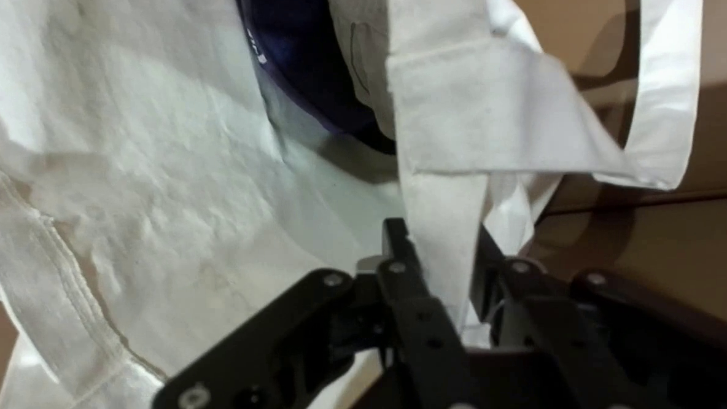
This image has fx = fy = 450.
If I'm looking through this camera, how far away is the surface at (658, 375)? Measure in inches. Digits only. 4
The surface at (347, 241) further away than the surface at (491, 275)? Yep.
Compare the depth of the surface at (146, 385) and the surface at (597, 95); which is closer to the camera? surface at (146, 385)
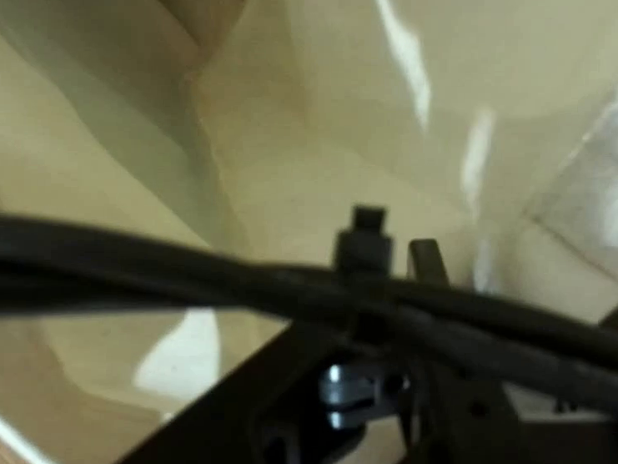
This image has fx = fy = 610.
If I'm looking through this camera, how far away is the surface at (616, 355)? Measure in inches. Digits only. 3
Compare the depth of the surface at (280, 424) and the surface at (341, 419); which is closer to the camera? surface at (280, 424)
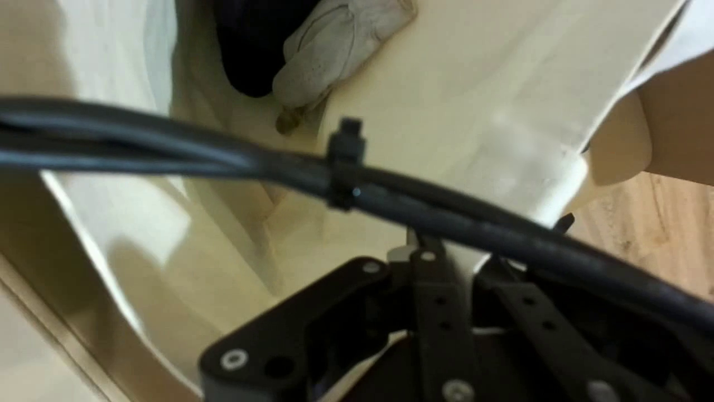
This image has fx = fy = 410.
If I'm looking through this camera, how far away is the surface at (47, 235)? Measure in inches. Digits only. 9
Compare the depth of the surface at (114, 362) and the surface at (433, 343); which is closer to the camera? surface at (433, 343)
